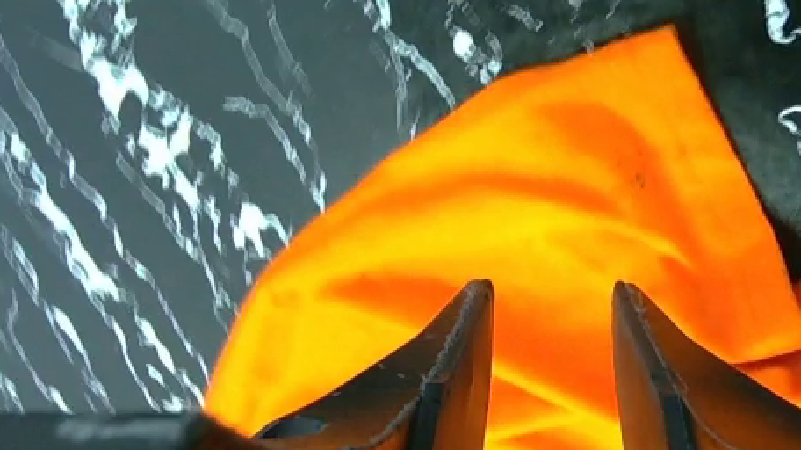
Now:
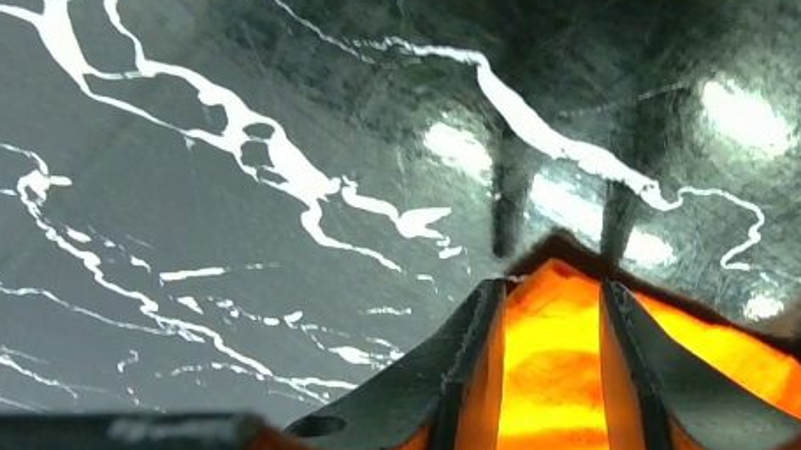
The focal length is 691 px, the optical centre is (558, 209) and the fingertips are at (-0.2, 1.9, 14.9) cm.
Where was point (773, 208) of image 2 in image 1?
out of view
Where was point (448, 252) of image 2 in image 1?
out of view
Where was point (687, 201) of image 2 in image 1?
[794, 42]
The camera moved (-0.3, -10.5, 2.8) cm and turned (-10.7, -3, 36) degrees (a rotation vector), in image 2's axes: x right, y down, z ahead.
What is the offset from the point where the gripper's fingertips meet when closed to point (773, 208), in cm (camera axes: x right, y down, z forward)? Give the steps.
In image 1: out of view, so can't triangulate
Depth by eye: about 13.8 cm
Right of the camera = (x - centre x) * depth / focal length = (773 - 558) * 13.8 / 691 = 4.3 cm
Down from the camera = (y - centre y) * depth / focal length = (208 - 209) * 13.8 / 691 = 0.0 cm
From the fingertips = (right, down, depth) - fingertips = (4.3, 0.0, 13.8) - (-0.2, 1.9, 14.9) = (4.5, -1.9, -1.1) cm
Would the fingertips close on that exact spot? no
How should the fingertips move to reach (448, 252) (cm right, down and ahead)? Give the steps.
In image 1: out of view, so can't triangulate
Depth by eye: about 15.3 cm
Right of the camera = (x - centre x) * depth / focal length = (448 - 558) * 15.3 / 691 = -2.4 cm
Down from the camera = (y - centre y) * depth / focal length = (252 - 209) * 15.3 / 691 = 1.0 cm
From the fingertips = (right, down, depth) - fingertips = (-2.4, 1.0, 15.3) - (-0.2, 1.9, 14.9) = (-2.2, -0.9, 0.4) cm
Would the fingertips close on that exact spot? maybe
